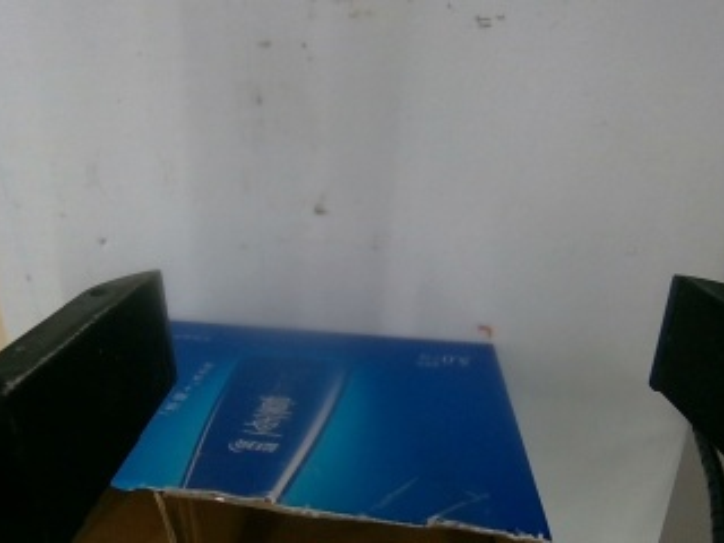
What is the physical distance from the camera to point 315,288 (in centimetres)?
33.4

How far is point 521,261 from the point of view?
0.31 meters

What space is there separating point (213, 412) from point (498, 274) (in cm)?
19.1

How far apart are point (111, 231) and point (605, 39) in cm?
33.0

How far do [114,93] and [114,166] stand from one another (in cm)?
4.6

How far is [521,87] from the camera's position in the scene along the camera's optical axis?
0.926ft

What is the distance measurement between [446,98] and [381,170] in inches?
2.25

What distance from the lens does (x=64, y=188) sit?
1.085 ft

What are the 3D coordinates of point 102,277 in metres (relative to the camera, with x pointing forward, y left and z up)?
(0.349, 0.185, -0.004)

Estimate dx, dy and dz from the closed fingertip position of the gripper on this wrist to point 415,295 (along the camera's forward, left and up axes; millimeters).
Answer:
(215, -26, -8)

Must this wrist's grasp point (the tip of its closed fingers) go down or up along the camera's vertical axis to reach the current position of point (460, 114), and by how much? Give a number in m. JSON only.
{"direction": "up", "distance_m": 0.101}

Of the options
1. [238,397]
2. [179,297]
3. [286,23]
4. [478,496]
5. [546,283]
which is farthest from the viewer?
[179,297]

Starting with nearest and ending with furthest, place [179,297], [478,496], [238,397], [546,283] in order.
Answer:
[478,496], [238,397], [546,283], [179,297]

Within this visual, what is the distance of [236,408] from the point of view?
24.8cm

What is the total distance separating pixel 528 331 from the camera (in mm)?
328

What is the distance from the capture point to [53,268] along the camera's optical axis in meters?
0.35

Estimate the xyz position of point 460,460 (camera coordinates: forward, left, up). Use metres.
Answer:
(0.217, -0.044, -0.084)

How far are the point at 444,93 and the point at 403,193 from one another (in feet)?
0.21

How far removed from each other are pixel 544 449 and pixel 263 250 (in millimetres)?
246

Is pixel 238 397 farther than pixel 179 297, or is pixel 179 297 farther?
pixel 179 297

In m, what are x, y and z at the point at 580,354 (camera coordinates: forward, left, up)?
(0.329, -0.147, -0.056)

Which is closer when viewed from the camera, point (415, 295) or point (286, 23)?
point (286, 23)

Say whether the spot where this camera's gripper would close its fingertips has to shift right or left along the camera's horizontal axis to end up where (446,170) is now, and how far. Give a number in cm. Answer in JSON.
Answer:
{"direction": "right", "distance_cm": 4.2}

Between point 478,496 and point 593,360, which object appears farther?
point 593,360

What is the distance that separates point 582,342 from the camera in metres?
0.33

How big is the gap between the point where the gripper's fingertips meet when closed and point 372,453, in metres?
0.13

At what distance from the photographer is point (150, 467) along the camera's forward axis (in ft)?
0.67
